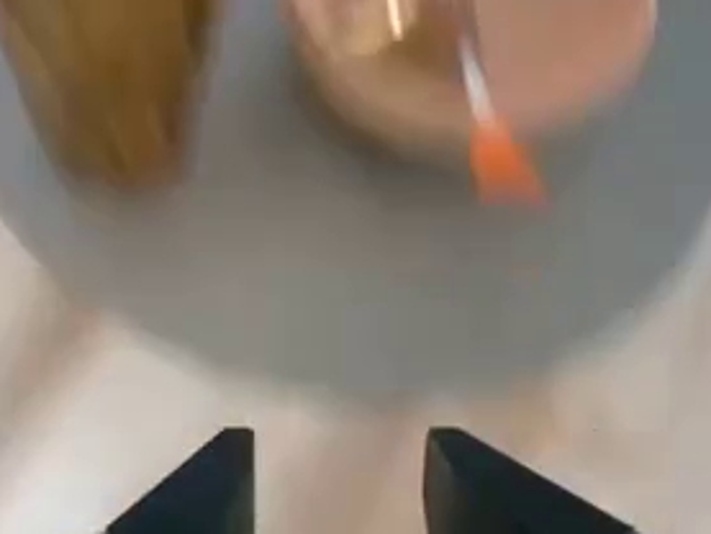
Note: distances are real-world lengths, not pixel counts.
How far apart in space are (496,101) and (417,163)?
0.07 m

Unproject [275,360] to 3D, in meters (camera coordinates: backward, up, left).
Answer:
(-0.333, -0.038, 0.033)

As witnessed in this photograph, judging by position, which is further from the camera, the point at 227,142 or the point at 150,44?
the point at 227,142

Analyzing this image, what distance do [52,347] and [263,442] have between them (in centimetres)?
9.1

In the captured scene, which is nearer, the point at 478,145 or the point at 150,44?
the point at 150,44

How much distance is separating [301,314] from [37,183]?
123mm

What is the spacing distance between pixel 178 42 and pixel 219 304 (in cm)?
11.0

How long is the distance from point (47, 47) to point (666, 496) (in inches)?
11.48

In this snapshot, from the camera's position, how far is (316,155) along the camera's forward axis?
0.37 m

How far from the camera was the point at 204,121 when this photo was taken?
36.7cm

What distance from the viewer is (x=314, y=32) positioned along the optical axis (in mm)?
304

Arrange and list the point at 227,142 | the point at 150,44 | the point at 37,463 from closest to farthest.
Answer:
the point at 150,44 < the point at 37,463 < the point at 227,142

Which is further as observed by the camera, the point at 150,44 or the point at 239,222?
the point at 239,222

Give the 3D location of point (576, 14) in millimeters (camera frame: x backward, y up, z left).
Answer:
(-364, 104, -90)

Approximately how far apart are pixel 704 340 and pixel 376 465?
162 millimetres

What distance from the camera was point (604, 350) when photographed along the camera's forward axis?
0.37m

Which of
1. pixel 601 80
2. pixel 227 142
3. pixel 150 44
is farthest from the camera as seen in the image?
pixel 227 142

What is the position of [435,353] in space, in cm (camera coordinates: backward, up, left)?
(-35.0, -3.6, -3.2)

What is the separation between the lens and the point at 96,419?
1.015 feet

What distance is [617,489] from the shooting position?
346 millimetres

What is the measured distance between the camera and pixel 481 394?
13.71 inches

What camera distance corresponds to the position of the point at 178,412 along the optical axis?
31.8 centimetres

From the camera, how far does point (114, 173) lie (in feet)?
1.09
